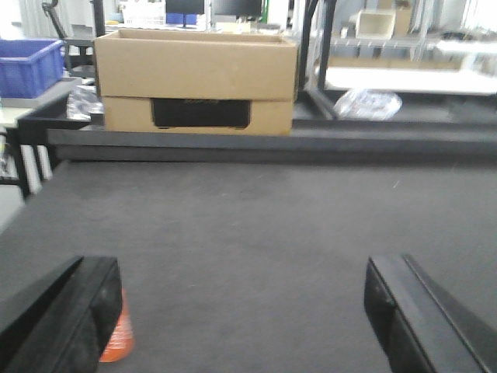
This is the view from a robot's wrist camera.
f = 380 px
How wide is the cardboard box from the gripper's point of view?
around 457 millimetres
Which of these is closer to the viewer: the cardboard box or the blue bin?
the cardboard box
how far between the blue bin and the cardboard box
around 864 millimetres
